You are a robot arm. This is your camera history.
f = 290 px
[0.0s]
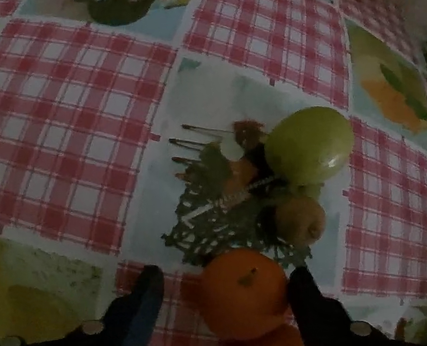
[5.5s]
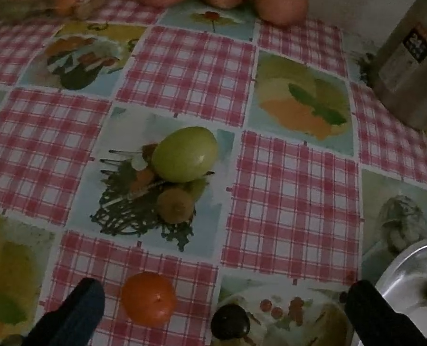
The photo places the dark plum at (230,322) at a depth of 18 cm.
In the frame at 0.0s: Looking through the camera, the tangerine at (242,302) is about 10 cm away.
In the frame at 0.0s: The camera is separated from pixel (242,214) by 15 cm.
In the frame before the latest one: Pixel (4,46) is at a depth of 14 cm.
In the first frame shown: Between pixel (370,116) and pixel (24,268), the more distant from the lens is pixel (370,116).
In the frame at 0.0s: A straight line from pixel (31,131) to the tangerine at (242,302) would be 13 cm long.
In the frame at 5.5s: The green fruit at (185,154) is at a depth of 21 cm.
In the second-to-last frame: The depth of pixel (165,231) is 13 cm.
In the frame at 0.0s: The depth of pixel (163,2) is 17 cm.
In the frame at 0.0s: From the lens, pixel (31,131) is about 13 cm away.
